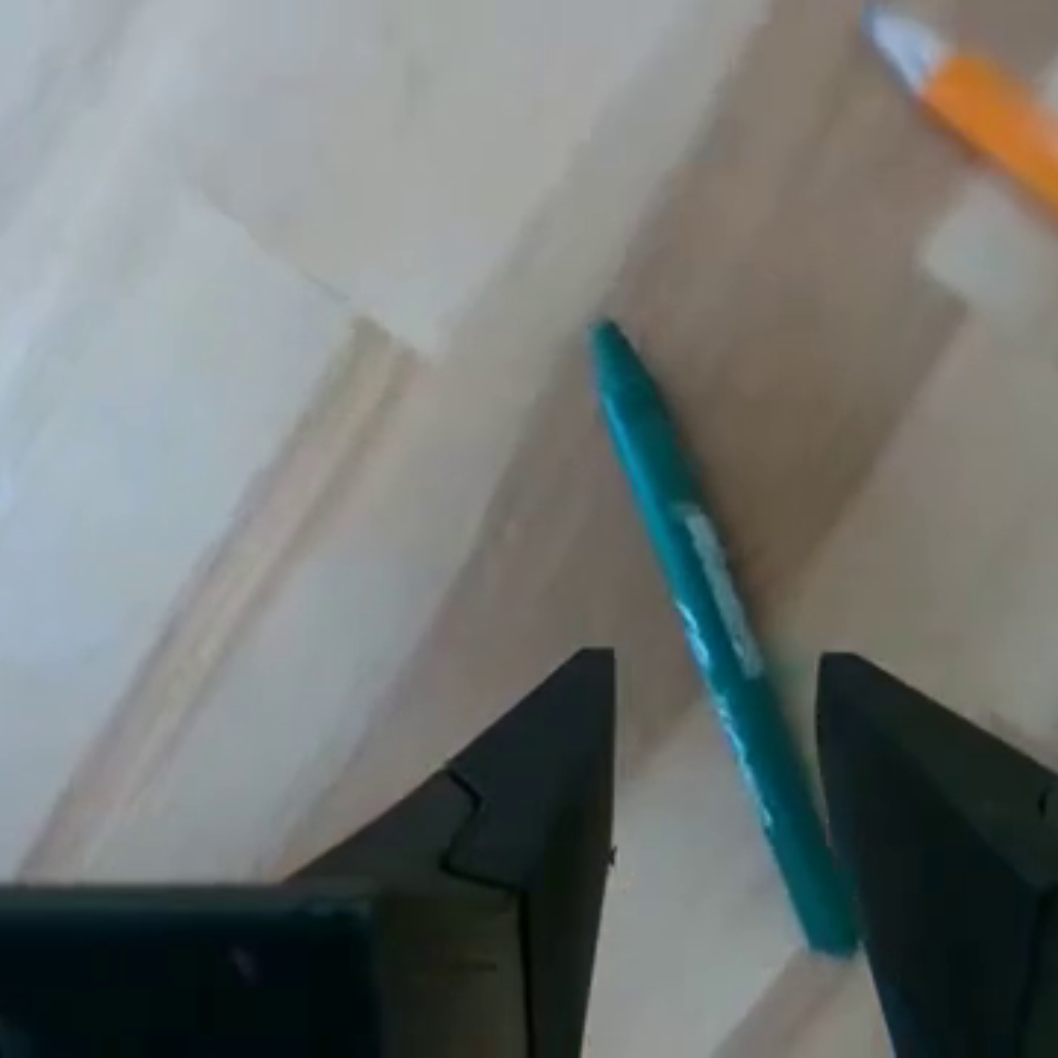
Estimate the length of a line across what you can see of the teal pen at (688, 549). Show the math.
Actual size ≈ 9.0 cm
Edge pixels: (603, 322), (840, 956)
Size in the image = √((840 - 603)² + (956 - 322)²) = 677 px
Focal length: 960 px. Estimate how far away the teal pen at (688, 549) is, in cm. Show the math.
Depth = focal length × actual size / size in the image = 960 × 9.0 / 677 = 12.8 cm
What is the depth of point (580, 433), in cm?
12.8
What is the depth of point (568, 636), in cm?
13.1
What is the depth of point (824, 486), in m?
0.124
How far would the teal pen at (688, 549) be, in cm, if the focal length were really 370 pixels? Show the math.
Depth = focal length × actual size / size in the image = 370 × 9.0 / 677 = 4.9 cm
